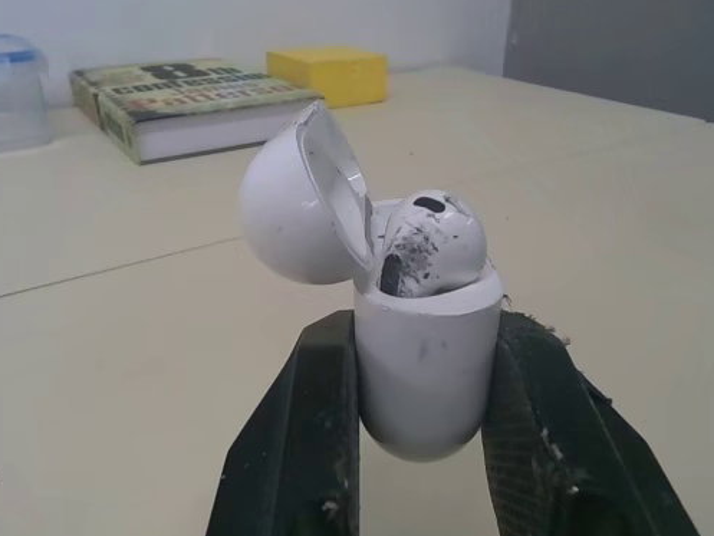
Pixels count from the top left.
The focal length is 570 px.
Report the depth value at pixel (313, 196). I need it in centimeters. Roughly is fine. About 7 centimeters.
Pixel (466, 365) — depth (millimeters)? Approximately 74 millimeters.
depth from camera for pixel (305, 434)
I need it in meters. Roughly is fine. I'd estimate 0.06 meters.
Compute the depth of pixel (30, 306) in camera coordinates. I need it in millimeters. Roughly 259 millimeters.
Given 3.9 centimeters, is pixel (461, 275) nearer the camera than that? no
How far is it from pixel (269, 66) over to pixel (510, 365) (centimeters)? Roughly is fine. Just about 63 centimeters.
